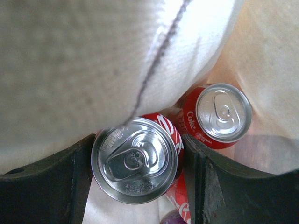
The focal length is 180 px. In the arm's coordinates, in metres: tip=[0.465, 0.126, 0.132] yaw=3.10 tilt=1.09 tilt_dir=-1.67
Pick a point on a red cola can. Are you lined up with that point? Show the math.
Red cola can: pixel (135, 160)
Spot straight below the gripper: (139, 134)
Error right in the picture: about -0.005 m
Error up in the picture: about -0.019 m
Picture right, in the arm's axes = (cos(yaw), sin(yaw)) = (cos(3.10), sin(3.10)) = (-0.999, 0.042)
Picture up, in the arm's axes = (-sin(yaw), cos(yaw)) = (-0.042, -0.999)
Move = error right * picture right + error up * picture up = -0.005 * (-0.999, 0.042) + (-0.019) * (-0.042, -0.999) = (0.006, 0.019) m
Target = tip + move = (0.465, 0.126) + (0.006, 0.019) = (0.471, 0.145) m
Length of the move = sqrt(0.006^2 + 0.019^2) = 0.01992 m
Lined up (within 0.02 m)? 0.01992 < 0.02, so yes
